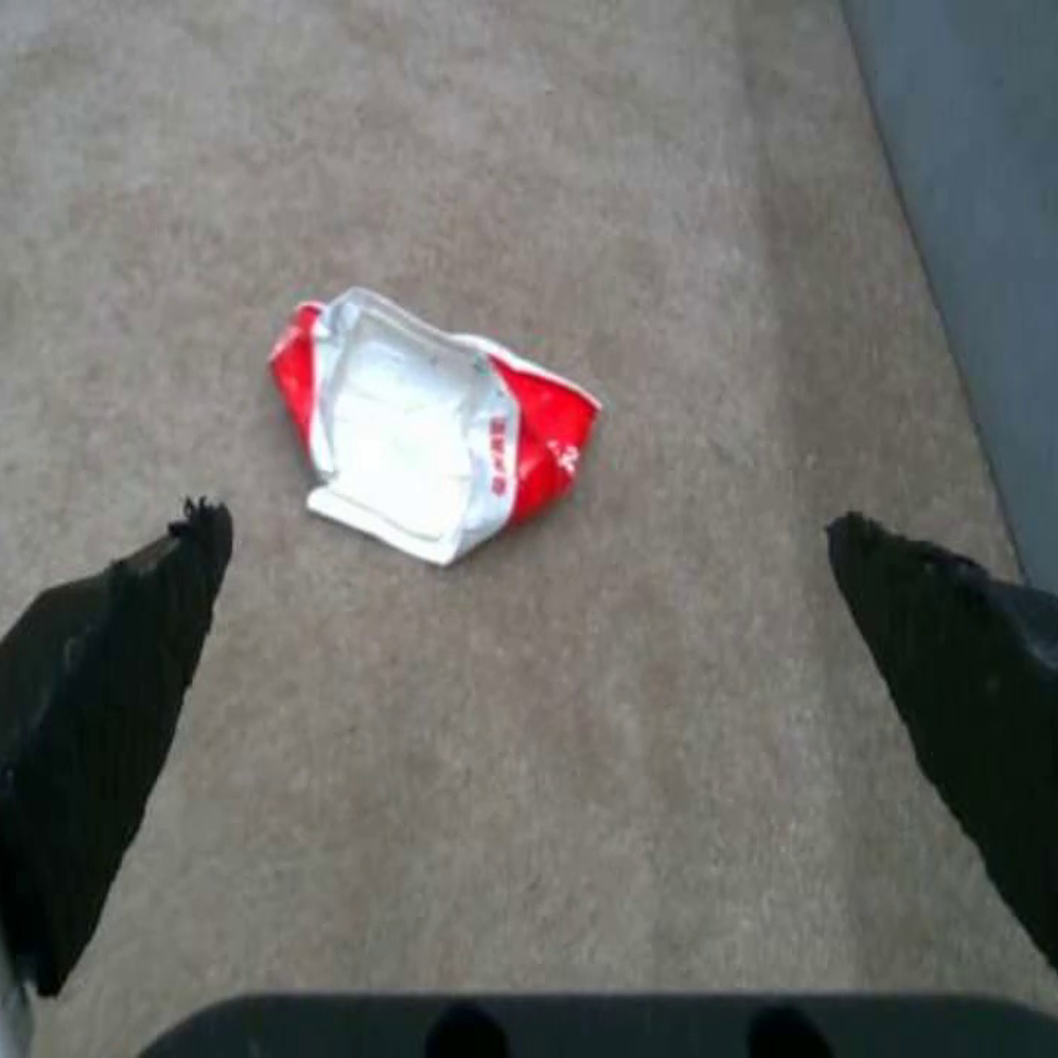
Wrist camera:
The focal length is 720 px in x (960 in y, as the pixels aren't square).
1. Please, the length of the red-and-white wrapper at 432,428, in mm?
around 140 mm
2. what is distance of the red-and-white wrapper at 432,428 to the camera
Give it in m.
around 0.319 m
